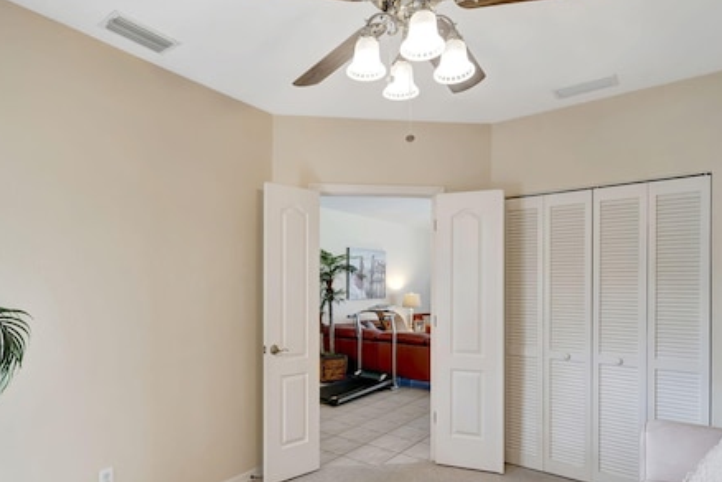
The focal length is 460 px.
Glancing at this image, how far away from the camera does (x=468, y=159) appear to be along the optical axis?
371 centimetres

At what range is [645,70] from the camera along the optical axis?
9.59 ft

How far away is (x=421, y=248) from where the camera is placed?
9.67m

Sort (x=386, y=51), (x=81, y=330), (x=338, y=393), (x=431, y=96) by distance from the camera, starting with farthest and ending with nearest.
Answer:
(x=338, y=393) > (x=431, y=96) > (x=386, y=51) > (x=81, y=330)

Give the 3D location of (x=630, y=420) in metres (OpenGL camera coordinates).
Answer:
(1.74, -1.18, -3.06)

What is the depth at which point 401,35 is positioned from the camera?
2398 millimetres

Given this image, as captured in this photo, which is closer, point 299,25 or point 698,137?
point 299,25

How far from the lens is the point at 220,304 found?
289 cm

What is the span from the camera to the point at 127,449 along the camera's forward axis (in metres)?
2.28

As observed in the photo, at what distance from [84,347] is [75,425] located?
38cm

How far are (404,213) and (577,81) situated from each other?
499 centimetres

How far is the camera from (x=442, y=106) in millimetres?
3351

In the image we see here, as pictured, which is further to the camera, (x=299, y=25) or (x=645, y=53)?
(x=645, y=53)

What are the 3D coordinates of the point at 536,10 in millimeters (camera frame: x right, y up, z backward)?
(779, 1027, -2264)

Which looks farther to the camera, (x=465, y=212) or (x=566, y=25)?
(x=465, y=212)

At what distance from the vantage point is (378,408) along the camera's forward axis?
193 inches

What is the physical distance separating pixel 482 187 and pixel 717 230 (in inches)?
57.3

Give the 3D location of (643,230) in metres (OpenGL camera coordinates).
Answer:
(1.79, 0.05, -3.13)

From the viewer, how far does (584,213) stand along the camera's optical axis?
333 centimetres

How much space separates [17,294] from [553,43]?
9.48 feet

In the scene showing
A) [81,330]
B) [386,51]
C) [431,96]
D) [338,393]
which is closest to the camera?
[81,330]

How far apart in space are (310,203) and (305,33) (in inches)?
49.0

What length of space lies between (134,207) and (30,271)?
0.62 metres
